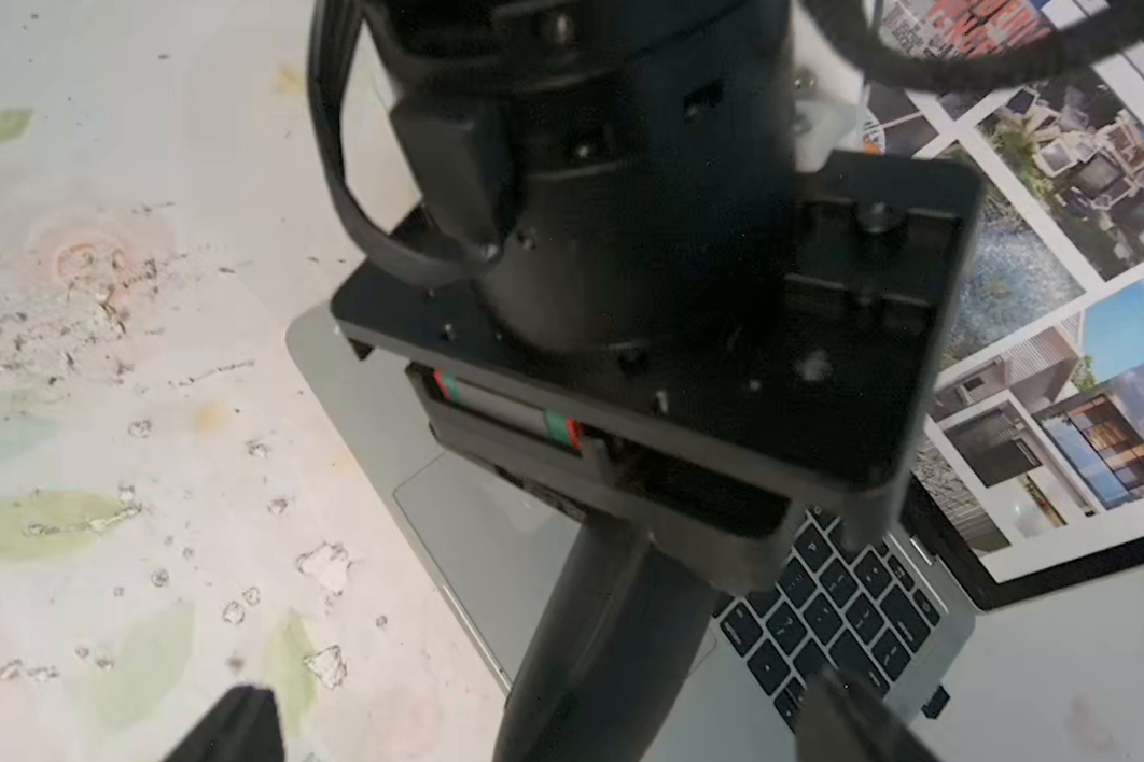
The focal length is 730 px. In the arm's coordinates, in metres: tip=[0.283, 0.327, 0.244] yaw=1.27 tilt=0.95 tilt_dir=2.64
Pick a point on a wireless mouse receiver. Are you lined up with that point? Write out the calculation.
Wireless mouse receiver: pixel (936, 703)
Where the gripper would land, going straight down: (368, 682)
Gap right in the image ≈ 0.276 m
Gap up in the image ≈ -0.005 m
Image right, in the arm's axes = (cos(yaw), sin(yaw)) = (cos(1.27), sin(1.27)) = (0.296, 0.955)
Image up, in the arm's axes = (-sin(yaw), cos(yaw)) = (-0.955, 0.296)
Move = gap right · image right + gap up · image up = 0.276 · (0.296, 0.955) + (-0.005) · (-0.955, 0.296) = (0.086, 0.262) m
Goal = tip + move = (0.283, 0.327) + (0.086, 0.262) = (0.369, 0.589) m
Length of the move = √(0.086² + 0.262²) = 0.276 m
Lined up (within 0.02 m)? 0.276 ≥ 0.02, so no
